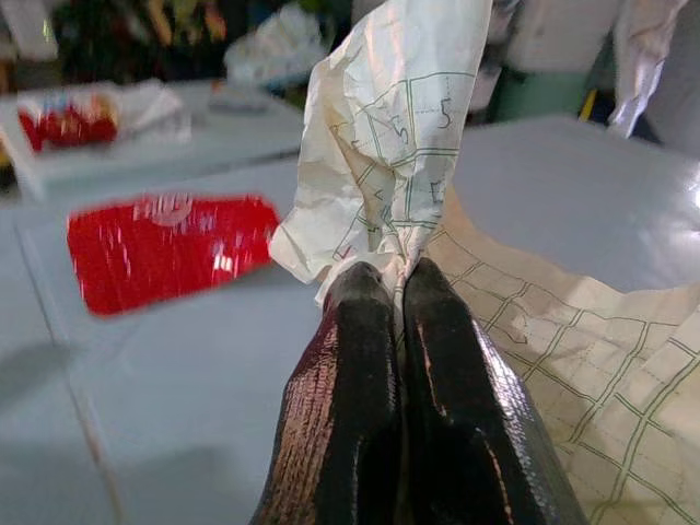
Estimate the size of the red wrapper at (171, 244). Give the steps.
True size ≈ 10.7 cm
Edge pixels: (75, 268), (276, 218)
Size in pixels = √((276 - 75)² + (268 - 218)²) = 207 px
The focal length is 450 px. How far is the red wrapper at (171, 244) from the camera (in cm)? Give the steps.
Distance = focal length × true size / size in pixels = 450 × 10.7 / 207 = 23.3 cm
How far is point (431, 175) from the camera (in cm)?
9.9
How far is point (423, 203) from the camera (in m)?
0.10
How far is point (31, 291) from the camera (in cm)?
23.0
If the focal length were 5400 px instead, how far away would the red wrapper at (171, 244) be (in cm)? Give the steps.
Distance = focal length × true size / size in pixels = 5400 × 10.7 / 207 = 279.1 cm
